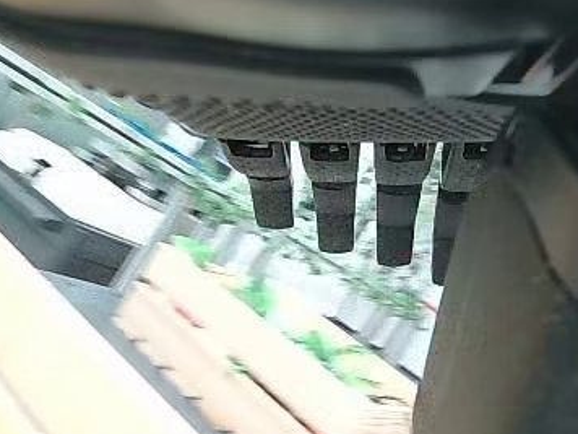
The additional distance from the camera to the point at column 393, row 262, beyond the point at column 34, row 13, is 12 cm.
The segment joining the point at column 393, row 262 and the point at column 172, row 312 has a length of 67 cm.
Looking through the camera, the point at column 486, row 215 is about 6 cm away.
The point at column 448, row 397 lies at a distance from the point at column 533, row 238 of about 3 cm.
